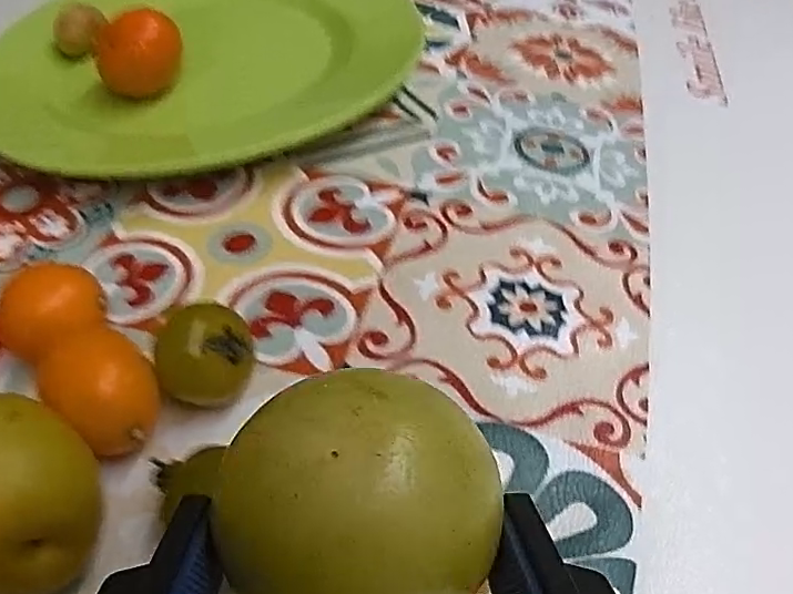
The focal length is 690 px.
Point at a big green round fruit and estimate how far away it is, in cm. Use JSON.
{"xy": [354, 521], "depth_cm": 9.2}
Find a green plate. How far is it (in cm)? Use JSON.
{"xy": [298, 45], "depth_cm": 31.2}
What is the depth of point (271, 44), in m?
0.314
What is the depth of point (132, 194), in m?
0.251
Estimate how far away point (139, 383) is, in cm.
16.9
